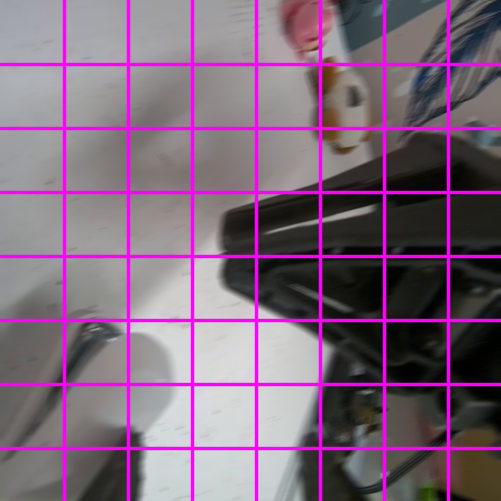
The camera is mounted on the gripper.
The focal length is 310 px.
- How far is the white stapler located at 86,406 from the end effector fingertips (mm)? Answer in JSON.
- {"answer_mm": 40}
